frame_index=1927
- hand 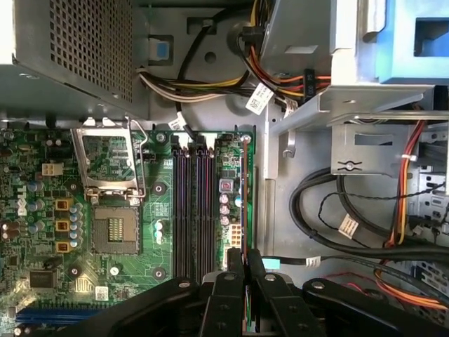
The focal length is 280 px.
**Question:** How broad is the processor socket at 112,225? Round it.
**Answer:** 4 cm

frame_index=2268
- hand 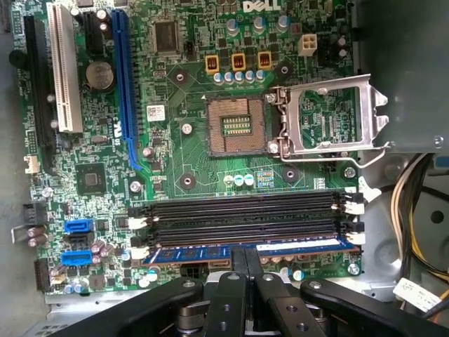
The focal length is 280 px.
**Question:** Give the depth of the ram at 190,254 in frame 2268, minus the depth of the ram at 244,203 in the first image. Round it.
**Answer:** -4 cm

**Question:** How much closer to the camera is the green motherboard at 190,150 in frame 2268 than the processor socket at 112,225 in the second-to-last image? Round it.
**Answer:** 4 cm

